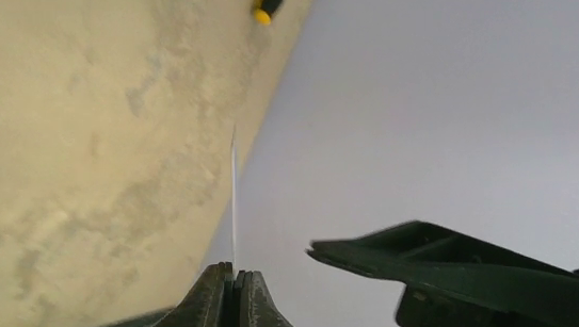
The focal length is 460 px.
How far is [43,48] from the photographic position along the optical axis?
302 mm

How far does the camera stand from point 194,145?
564mm

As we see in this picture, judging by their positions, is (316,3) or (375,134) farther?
(316,3)

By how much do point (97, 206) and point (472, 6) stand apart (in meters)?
0.67

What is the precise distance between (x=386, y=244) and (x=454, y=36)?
2.127ft

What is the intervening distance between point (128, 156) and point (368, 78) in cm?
47.8

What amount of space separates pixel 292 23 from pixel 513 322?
0.61 metres

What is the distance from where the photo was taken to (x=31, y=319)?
0.38 m

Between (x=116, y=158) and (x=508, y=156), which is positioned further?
(x=508, y=156)

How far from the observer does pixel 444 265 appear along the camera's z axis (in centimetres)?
20.3

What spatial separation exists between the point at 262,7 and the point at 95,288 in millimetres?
376

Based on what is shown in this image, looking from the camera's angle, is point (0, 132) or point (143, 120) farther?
point (143, 120)

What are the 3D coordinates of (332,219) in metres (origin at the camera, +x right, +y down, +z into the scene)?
(0.069, 0.094, 0.760)

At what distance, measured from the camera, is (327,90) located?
805 millimetres

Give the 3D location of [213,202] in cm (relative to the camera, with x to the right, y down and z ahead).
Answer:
(-11.7, 6.1, 69.6)

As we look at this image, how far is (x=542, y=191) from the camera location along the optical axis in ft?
2.33

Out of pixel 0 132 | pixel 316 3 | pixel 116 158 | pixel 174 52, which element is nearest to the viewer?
pixel 0 132

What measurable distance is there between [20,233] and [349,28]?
641 mm

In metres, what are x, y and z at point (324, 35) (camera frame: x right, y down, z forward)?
(0.059, -0.221, 0.827)

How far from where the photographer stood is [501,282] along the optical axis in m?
0.19

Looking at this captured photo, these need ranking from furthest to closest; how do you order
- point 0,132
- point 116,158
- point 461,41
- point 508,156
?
point 461,41, point 508,156, point 116,158, point 0,132

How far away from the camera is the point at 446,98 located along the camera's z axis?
76.6cm

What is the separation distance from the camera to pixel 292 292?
0.75m
